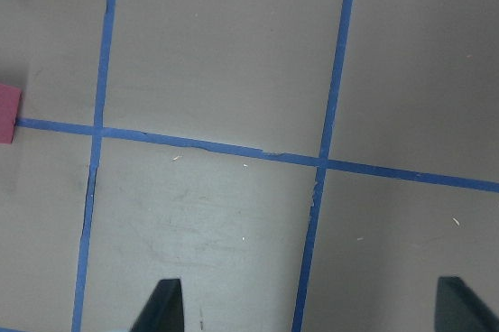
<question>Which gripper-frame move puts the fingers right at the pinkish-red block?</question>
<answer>The arm brings its fingertips to the pinkish-red block by translating the gripper 29.3 centimetres to the left, 6.8 centimetres up and 27.2 centimetres forward.</answer>
